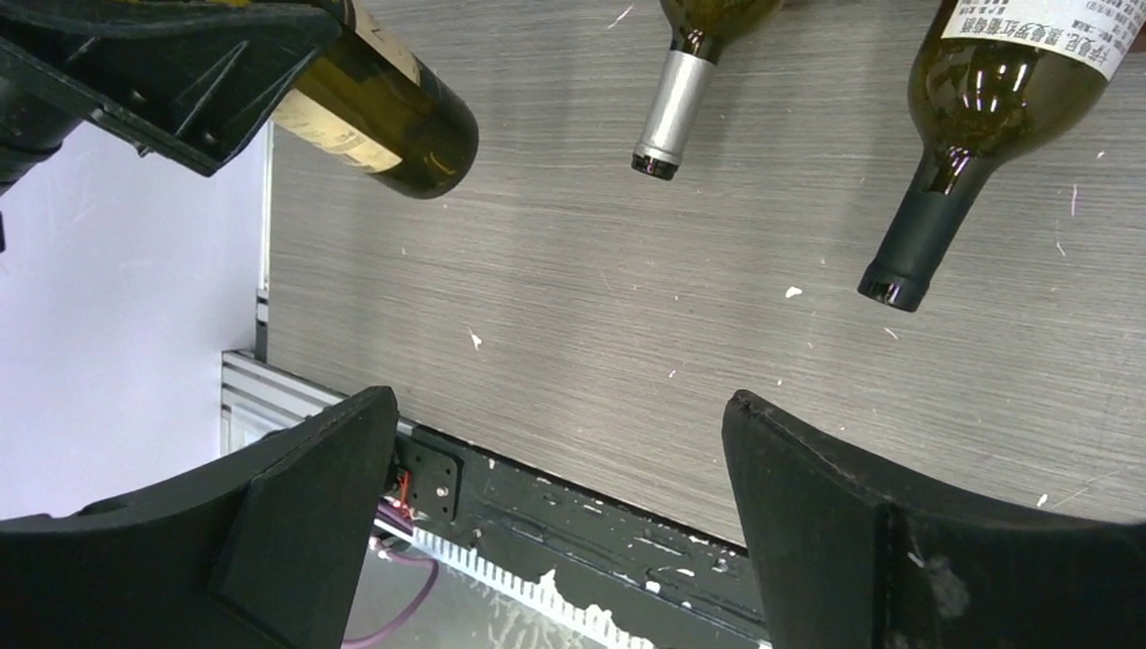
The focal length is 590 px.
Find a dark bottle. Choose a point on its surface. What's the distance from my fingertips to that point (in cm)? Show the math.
Where the fingertips would meet: at (553, 402), depth ≈ 14.9 cm
Dark bottle: at (372, 108), depth ≈ 29.8 cm
Ahead = object depth − fingertip depth = 29.8 − 14.9 = 14.9 cm
Right of the fingertips ≈ -9.6 cm
Down from the fingertips ≈ -13.2 cm
Total distance = √(ahead² + right² + down²) = √(14.9² + (-9.6)² + (-13.2)²) = 22.1 cm
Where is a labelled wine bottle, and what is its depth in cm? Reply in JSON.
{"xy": [1020, 57], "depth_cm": 23.5}
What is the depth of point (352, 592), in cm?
12.2
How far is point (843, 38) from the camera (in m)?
0.363
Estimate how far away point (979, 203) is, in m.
0.337
